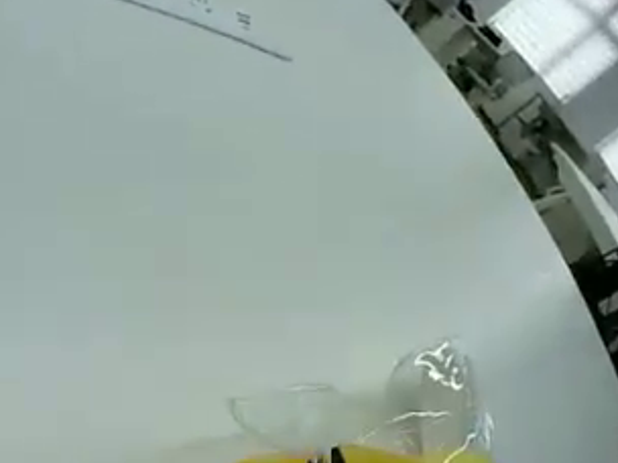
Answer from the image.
Distance of the spot at (482,102) from the lens? -> 414.9 cm.
Distance of the spot at (515,311) from the lens? -> 32.4 cm.
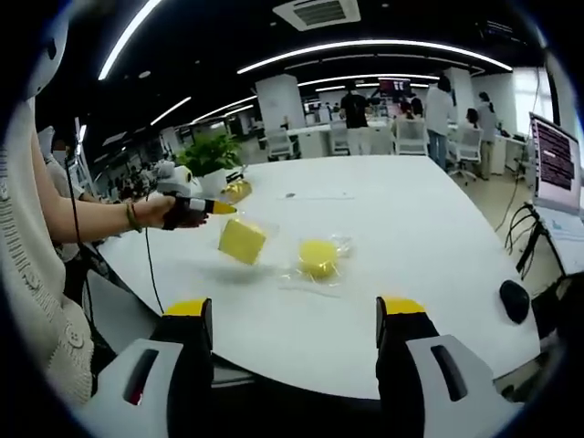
Distance of the spot at (308,94) from the lens? -> 514.1 cm.
Distance of the spot at (276,238) from the lens? -> 52.3 cm.
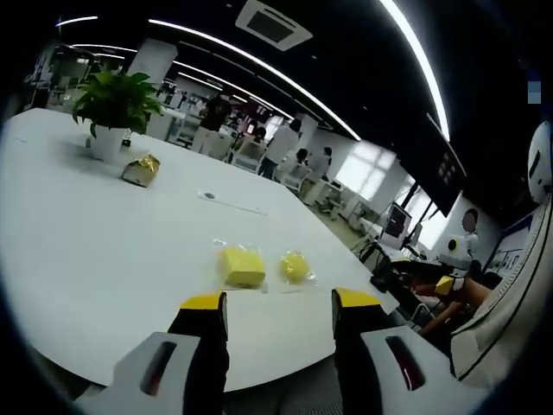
Distance of the spot at (186,125) from the lens? -> 268.8 cm.
Distance of the spot at (429,254) from the lens? -> 321.6 cm.
